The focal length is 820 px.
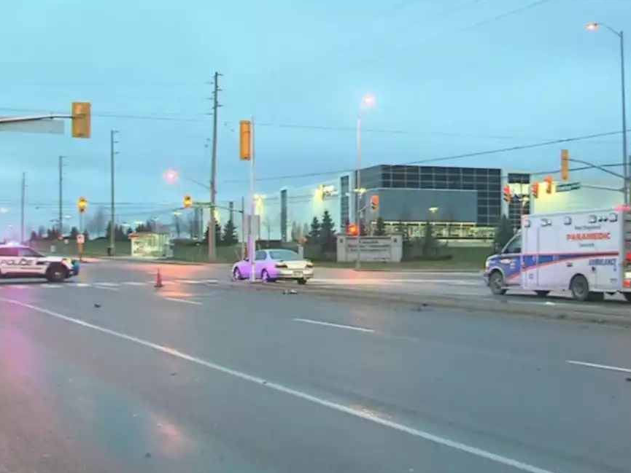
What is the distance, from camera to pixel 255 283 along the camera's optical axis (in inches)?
1250

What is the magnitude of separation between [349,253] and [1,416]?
65469mm

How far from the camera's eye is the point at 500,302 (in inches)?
851

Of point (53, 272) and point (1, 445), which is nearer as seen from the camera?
point (1, 445)

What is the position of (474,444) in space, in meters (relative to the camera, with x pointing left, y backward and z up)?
(-1.34, -6.93, -1.76)

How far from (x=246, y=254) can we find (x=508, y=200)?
1882 centimetres

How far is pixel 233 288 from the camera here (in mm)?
30112

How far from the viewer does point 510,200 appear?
56.7m

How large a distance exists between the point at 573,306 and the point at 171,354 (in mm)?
12577

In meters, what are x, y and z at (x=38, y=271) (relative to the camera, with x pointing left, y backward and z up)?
(11.93, -35.48, -1.51)

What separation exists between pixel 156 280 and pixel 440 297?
613 inches

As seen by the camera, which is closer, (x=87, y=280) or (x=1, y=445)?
(x=1, y=445)

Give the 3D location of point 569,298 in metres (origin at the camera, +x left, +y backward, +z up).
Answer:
(-7.98, -25.94, -1.95)

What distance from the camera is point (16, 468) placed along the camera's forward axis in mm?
6375

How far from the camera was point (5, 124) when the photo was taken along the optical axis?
23832 millimetres

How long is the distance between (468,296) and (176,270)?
29919 mm

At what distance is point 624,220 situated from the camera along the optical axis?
23.2 metres

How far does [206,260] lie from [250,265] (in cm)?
4213

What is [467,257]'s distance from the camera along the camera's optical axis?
260 feet

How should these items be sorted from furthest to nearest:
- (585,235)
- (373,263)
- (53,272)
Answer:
(373,263), (53,272), (585,235)

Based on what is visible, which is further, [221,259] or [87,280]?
[221,259]

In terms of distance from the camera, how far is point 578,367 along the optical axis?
11.0 metres

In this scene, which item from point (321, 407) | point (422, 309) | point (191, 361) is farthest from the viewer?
point (422, 309)
